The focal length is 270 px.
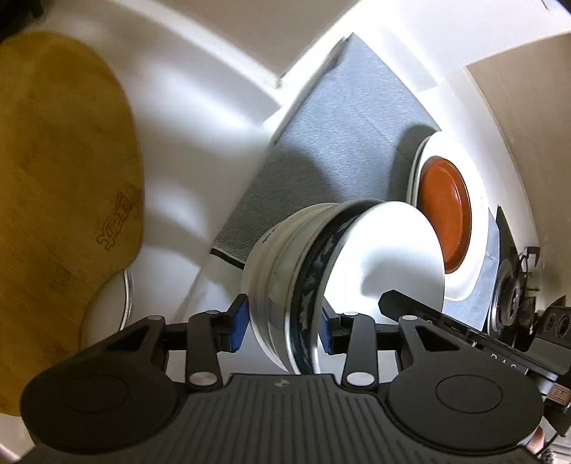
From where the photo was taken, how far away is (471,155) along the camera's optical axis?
39.6 cm

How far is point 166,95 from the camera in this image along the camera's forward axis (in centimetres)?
17.9

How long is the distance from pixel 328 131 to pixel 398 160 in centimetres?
10.2

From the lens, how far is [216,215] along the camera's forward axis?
7.90 inches

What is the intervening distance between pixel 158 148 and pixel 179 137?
19 mm

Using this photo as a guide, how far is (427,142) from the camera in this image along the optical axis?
266 mm

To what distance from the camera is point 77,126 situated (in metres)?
0.141

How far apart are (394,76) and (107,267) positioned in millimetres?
376

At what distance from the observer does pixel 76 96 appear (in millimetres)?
137

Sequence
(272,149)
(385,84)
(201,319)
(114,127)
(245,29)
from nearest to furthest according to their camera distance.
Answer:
(201,319) < (245,29) < (114,127) < (272,149) < (385,84)

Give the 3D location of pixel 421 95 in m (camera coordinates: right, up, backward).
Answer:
(0.211, 0.220, -0.327)

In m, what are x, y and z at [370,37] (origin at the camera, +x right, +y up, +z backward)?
(0.111, 0.260, -0.257)

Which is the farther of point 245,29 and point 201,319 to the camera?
point 245,29

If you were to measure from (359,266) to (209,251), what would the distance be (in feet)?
0.363

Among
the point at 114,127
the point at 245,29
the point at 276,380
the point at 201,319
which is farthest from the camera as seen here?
the point at 114,127

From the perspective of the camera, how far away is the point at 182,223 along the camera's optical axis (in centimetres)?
19.0

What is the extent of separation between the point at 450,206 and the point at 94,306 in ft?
1.355

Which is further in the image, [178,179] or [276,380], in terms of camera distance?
[178,179]

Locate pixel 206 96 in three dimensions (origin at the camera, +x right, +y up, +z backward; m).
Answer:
(-0.063, 0.118, -0.191)

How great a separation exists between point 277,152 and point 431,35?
0.863 feet

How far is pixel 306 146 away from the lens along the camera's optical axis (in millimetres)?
229

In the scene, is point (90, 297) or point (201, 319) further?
point (90, 297)

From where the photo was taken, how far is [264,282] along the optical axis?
0.447 feet
